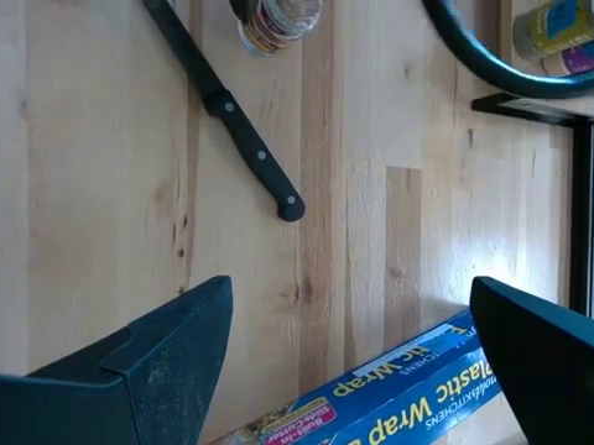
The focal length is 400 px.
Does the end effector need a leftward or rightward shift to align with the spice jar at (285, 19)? left
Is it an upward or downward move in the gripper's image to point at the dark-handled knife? up
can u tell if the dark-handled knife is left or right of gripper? left
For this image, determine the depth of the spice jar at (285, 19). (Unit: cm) 23.6 cm
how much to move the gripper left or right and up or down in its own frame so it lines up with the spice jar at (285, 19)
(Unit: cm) 2.9 cm to the left / 8.6 cm up
